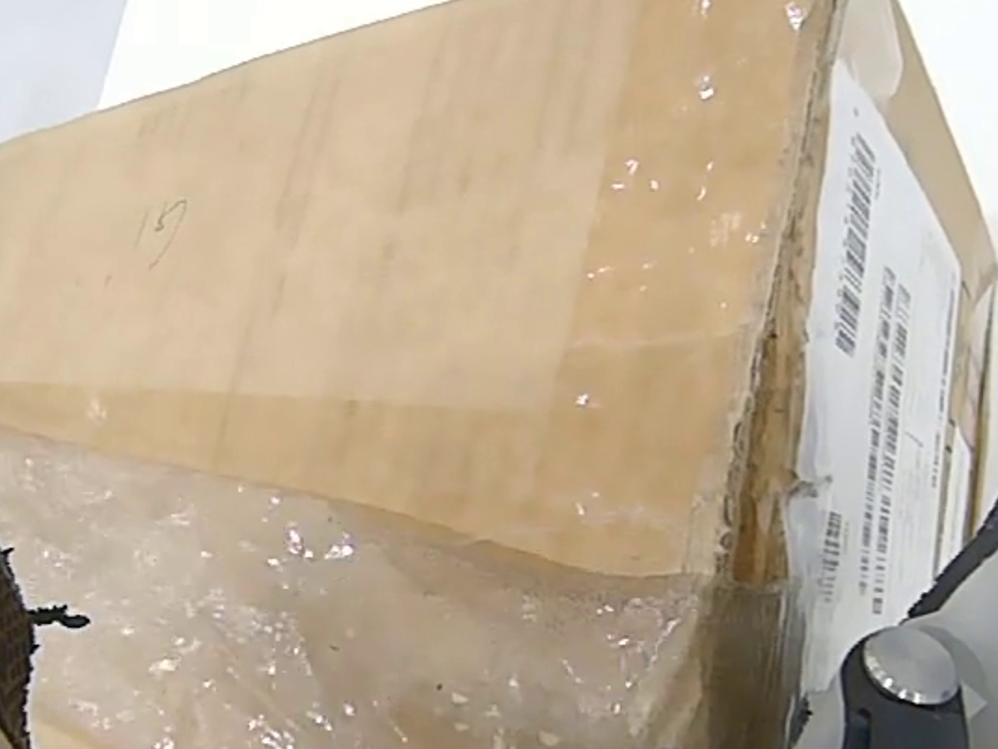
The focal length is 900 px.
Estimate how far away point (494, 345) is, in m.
0.140
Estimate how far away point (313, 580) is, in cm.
14.7
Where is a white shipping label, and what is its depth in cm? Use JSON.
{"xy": [863, 524], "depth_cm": 14.0}
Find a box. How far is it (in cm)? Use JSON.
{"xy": [473, 401], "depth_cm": 14.0}
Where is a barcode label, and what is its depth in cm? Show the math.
Position in the image: (863, 155)
Edges: (847, 355), (865, 139)
Size in the image = sqrt((865 - 847)^2 + (355 - 139)^2) = 217 px
Physical size ≈ 3.2 cm
Distance = focal length * physical size / size in the image = 900 * 3.2 / 217 = 13.3 cm
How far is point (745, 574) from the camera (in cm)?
11.2
